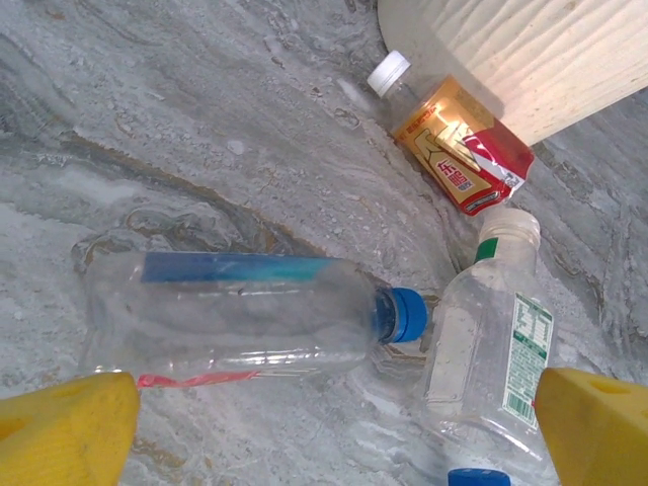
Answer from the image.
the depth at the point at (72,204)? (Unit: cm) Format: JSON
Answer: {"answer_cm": 19.3}
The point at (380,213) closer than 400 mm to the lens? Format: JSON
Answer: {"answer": true}
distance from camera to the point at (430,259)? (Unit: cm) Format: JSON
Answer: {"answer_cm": 28.9}
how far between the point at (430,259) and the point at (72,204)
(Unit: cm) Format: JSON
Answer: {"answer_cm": 22.4}
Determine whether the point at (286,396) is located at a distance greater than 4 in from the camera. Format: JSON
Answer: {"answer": true}
